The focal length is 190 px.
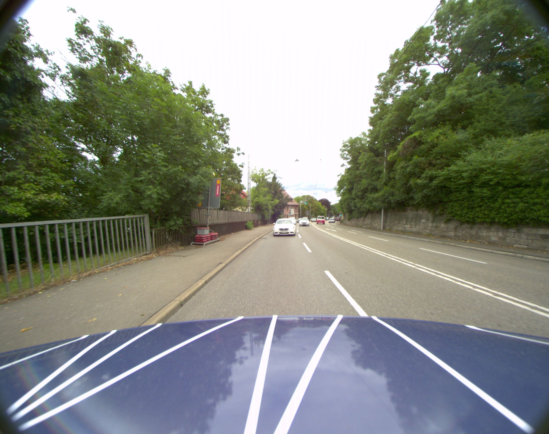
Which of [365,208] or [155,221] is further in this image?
[365,208]

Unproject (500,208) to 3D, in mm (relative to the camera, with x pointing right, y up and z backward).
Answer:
(11452, 557, -9809)

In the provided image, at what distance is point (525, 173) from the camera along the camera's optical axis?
8918mm

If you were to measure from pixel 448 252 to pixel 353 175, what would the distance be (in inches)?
885

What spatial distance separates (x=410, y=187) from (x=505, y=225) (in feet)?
24.1

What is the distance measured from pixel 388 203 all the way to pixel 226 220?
1707cm

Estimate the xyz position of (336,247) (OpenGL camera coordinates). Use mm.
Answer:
(3226, -1522, -10235)

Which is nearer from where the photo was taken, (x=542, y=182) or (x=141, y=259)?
(x=141, y=259)

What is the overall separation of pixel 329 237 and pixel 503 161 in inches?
392

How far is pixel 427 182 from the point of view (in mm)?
13631

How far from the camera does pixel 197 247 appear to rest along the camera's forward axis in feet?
31.3

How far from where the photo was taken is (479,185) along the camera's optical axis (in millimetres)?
10669

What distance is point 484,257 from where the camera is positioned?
876cm

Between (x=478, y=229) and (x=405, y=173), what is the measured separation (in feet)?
19.8

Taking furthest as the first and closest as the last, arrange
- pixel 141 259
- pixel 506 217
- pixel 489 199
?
pixel 489 199 > pixel 506 217 > pixel 141 259

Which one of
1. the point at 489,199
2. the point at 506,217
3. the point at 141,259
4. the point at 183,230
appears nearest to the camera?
the point at 141,259

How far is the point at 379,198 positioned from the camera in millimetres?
22629

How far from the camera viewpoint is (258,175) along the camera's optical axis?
29.3m

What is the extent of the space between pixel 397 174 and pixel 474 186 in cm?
763

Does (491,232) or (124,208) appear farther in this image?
(491,232)

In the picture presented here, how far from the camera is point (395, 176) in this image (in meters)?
18.6

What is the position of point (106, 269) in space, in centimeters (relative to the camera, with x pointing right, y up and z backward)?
(-446, -134, -510)

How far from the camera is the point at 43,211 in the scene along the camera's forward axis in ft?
16.8
